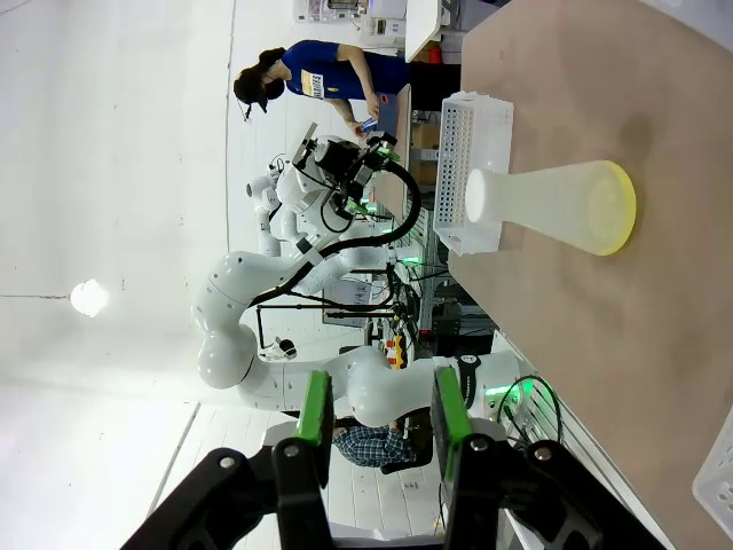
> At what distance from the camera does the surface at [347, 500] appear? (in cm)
It's roughly 291 centimetres from the lens.
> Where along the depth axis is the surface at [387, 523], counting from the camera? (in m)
It's roughly 2.70 metres from the lens.
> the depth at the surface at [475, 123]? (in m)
Close to 0.63 metres.
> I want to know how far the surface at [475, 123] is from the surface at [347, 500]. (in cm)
Roughly 302 centimetres.
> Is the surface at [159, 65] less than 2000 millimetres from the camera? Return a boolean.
False
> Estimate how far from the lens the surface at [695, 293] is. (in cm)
Roughly 28 centimetres.
